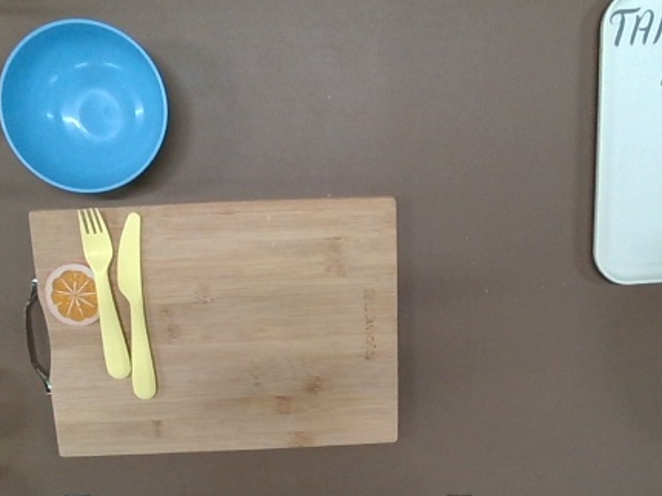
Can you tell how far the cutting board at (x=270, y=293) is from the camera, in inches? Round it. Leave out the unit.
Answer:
22
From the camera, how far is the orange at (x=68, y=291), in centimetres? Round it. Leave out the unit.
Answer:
54
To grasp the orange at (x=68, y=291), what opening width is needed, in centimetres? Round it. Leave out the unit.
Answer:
5
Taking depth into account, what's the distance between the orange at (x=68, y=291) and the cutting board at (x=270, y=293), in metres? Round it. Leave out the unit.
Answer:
0.18
